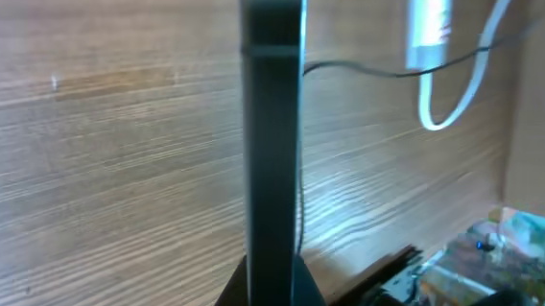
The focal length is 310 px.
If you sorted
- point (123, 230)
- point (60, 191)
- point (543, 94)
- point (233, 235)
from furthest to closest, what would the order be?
point (543, 94) > point (233, 235) > point (123, 230) > point (60, 191)

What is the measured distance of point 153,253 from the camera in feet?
0.94

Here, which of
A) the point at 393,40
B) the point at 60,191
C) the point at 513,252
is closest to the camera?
the point at 60,191

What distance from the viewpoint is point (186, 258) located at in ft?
1.01

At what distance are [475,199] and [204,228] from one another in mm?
631

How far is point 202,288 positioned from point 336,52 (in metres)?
0.30

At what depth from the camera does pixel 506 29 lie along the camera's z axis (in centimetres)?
59.6

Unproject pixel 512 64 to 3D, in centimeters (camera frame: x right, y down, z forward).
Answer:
(50.4, -18.5, 64.7)

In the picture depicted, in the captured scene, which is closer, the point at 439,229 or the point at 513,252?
the point at 439,229

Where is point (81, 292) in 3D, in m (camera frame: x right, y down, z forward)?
(-0.161, 0.117, 0.257)

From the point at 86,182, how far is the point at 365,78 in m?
0.33

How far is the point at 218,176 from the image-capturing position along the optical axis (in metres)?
0.31

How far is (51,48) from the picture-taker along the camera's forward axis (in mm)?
218

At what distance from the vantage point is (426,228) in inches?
22.71

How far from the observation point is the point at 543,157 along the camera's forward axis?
0.68 m

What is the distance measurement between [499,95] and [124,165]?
72.0 centimetres

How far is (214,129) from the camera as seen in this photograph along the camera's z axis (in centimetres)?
29.8

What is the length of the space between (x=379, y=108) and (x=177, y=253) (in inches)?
12.45

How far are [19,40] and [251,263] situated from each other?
241mm

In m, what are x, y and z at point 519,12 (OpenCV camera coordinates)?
(0.489, -0.277, 0.614)

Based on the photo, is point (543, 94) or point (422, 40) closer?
point (422, 40)

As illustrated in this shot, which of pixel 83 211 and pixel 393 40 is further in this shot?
pixel 393 40

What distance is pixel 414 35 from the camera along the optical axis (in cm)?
43.1
